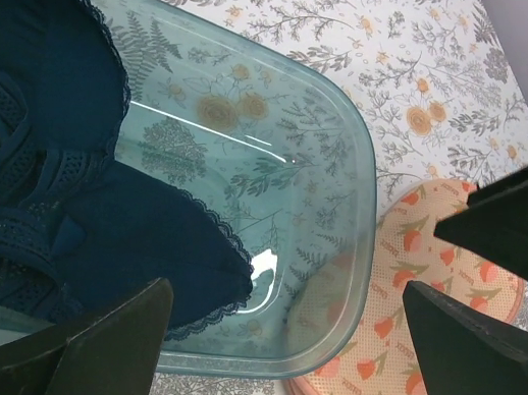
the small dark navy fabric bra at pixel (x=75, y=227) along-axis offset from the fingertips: 4 in
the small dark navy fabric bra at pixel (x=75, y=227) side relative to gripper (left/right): left
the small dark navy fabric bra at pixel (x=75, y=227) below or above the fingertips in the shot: above
